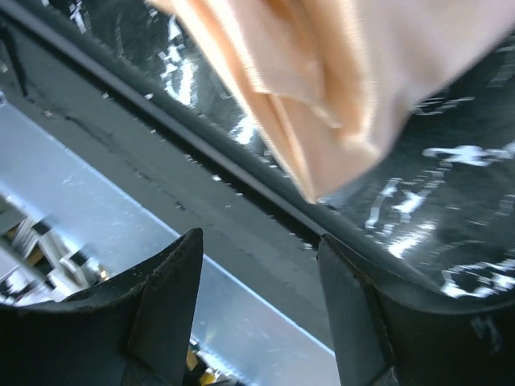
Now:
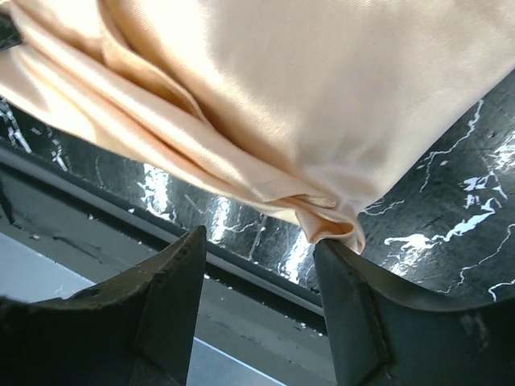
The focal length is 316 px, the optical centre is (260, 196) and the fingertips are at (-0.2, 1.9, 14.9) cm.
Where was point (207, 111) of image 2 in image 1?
out of view
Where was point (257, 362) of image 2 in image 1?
[251, 280]
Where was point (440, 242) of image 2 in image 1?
[497, 159]
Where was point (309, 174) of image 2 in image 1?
[361, 32]
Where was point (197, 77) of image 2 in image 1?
out of view
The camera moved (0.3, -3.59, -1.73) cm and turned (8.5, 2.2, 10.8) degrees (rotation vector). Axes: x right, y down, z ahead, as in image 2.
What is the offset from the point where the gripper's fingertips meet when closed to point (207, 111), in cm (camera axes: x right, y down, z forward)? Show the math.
In image 1: out of view, so can't triangulate
Depth by eye ≈ 13.9 cm
Right of the camera = (x - centre x) · depth / focal length = (207 - 260) · 13.9 / 316 = -2.3 cm
Down from the camera = (y - centre y) · depth / focal length = (111 - 196) · 13.9 / 316 = -3.7 cm
From the fingertips = (right, down, depth) - fingertips = (-2.3, -3.7, 13.9) - (-0.2, 1.9, 14.9) = (-2.1, -5.6, -1.0) cm
Between the fingers? no
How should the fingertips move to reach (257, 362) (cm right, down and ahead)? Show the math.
In image 1: (251, 280)
Lens distortion: small
With the camera's turn undone = (251, 280) rotated by (-8.5, -2.2, -10.8) degrees = (259, 334)
Disparity in y = 334 - 362 = -28 px
Pixels from centre = 334 - 196 = 138 px
Depth = (focal length · move down - pixels from centre · move ahead) / disparity = (316 · (-3.59) - 138 · (-1.73)) / (-28) = (-1134.44 - (-238.74)) / (-28) = -895.7 / (-28) = 32.0 cm
Right of the camera ≈ -0.4 cm
Down from the camera ≈ 17.0 cm
From the fingertips = (right, down, depth) - fingertips = (-0.4, 17.0, 32.0) - (-0.2, 1.9, 14.9) = (-0.2, 15.1, 17.1) cm
Between the fingers? no
